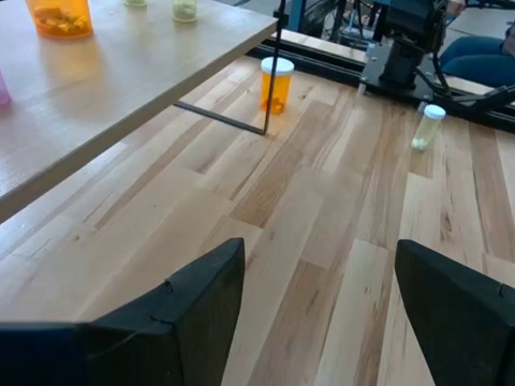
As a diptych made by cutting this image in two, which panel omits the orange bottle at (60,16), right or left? right
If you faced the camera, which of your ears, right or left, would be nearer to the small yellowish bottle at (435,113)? left
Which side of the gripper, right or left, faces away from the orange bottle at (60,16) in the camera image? right
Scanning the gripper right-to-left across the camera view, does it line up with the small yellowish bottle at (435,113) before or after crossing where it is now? before
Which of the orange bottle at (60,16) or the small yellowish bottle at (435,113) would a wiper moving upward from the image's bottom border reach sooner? the small yellowish bottle
